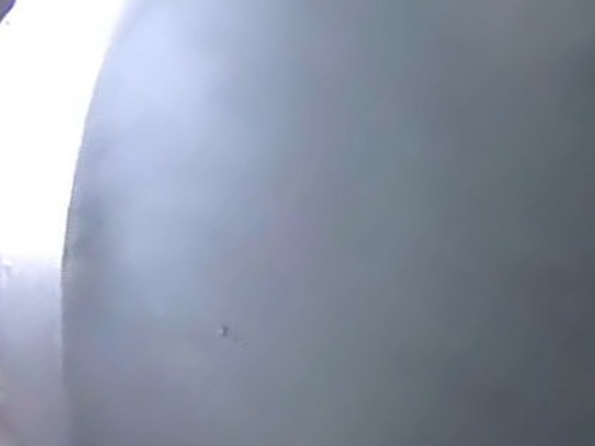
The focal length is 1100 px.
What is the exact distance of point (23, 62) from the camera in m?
1.101

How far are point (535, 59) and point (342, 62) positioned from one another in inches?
6.07

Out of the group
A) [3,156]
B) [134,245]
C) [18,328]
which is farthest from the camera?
[3,156]

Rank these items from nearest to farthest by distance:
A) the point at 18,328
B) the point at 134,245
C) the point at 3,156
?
the point at 134,245, the point at 18,328, the point at 3,156

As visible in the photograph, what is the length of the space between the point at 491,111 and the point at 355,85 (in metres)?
0.112

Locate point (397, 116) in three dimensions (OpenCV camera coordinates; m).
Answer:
(0.081, -0.087, 0.926)

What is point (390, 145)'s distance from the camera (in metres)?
0.923

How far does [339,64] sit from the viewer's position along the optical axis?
0.936 m

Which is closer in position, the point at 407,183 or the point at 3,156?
the point at 407,183

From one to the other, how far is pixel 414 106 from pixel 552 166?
11.9 cm

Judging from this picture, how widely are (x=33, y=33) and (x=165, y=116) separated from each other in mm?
276

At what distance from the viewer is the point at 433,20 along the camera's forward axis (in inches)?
37.01

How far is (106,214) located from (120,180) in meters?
0.032

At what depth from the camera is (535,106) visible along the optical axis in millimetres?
919

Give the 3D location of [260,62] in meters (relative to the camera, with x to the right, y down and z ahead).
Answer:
(-0.031, -0.135, 0.940)

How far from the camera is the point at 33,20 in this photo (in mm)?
1121

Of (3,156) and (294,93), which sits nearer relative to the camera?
(294,93)

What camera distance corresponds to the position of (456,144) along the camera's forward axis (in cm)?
92.1

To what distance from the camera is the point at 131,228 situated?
86.4 centimetres

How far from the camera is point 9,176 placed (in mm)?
1041

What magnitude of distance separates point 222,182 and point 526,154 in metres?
0.244

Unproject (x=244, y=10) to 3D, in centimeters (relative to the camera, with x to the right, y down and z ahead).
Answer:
(-4.6, -18.2, 95.5)

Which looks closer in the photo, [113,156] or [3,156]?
[113,156]
